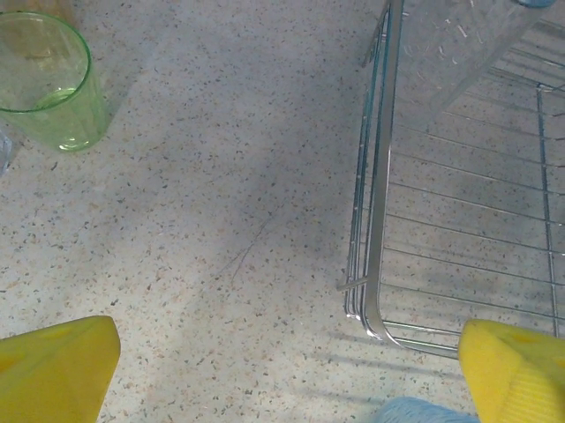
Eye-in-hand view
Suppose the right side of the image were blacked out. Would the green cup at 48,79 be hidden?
no
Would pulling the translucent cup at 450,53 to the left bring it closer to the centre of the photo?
yes
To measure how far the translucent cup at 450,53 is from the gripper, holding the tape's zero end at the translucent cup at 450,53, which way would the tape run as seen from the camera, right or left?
left
